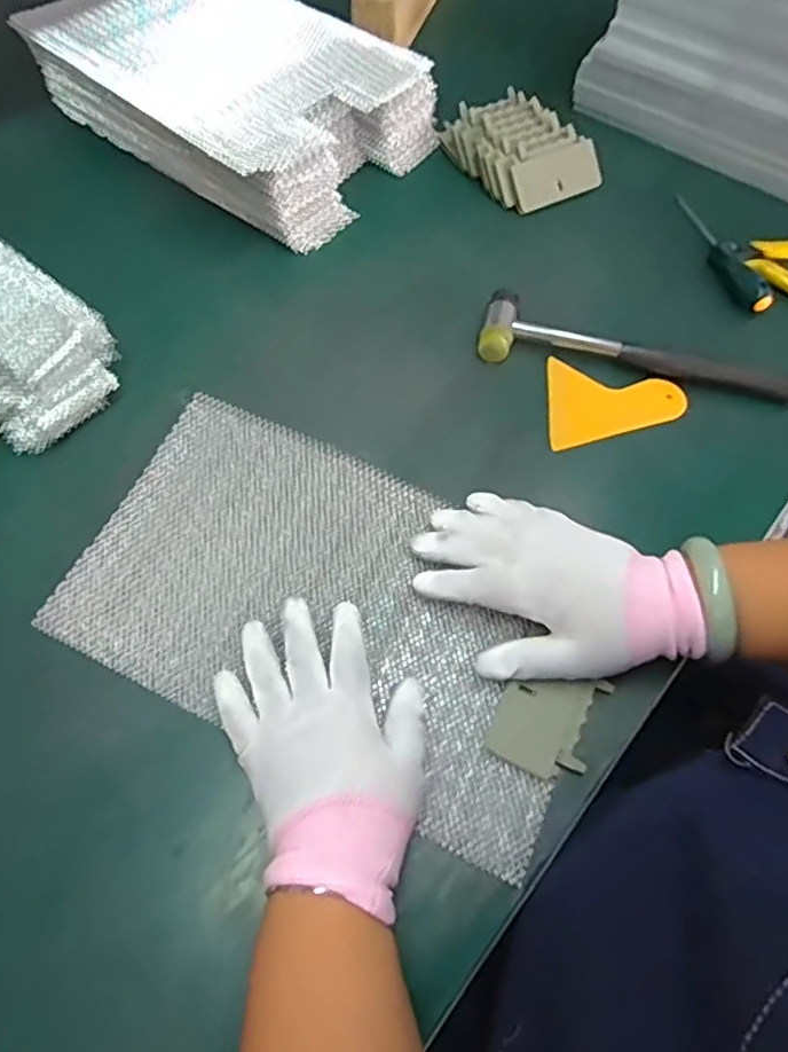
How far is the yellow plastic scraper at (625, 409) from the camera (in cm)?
49.5
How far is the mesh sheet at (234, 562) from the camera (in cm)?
43.1
